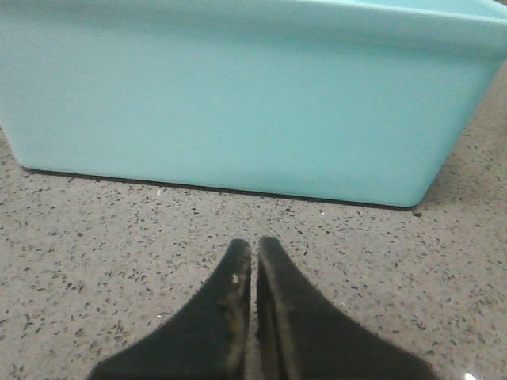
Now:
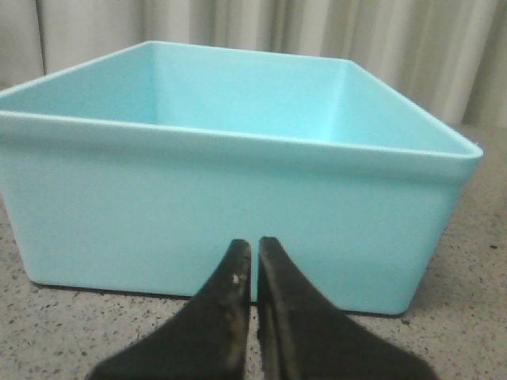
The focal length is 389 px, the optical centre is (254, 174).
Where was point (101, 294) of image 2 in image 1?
[97, 181]
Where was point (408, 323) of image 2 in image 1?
[419, 215]
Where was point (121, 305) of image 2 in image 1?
[119, 192]
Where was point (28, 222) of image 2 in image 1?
[9, 98]
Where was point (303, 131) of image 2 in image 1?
hidden
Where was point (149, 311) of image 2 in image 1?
[148, 198]
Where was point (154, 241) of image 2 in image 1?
[150, 124]
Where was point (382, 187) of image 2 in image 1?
[411, 59]
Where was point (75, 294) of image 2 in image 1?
[69, 179]
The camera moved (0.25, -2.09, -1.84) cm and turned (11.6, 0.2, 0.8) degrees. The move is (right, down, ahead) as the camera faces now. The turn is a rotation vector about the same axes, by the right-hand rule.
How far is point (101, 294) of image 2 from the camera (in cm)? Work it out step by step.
Same point in image 1: (97, 181)
Lens distortion: small
Without the rotation = (97, 181) rotated by (-11.6, -0.2, -0.8) degrees = (92, 264)
Shift in y = 264 - 294 = -30 px
Pixels from centre = 264 - 174 = 90 px
Depth = (focal length * move down - pixels from centre * move ahead) / shift = (389 * (-2.09) - 90 * (-1.84)) / (-30) = (-813.01 - (-165.6)) / (-30) = -647.41 / (-30) = 21.6 cm
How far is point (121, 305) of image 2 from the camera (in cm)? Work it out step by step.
Same point in image 1: (119, 192)
Lens distortion: small
Without the rotation = (119, 192) rotated by (-11.6, -0.2, -0.8) degrees = (114, 275)
Shift in y = 275 - 305 = -30 px
Pixels from centre = 275 - 174 = 101 px
Depth = (focal length * move down - pixels from centre * move ahead) / shift = (389 * (-2.09) - 101 * (-1.84)) / (-30) = (-813.01 - (-185.84)) / (-30) = -627.17 / (-30) = 20.9 cm
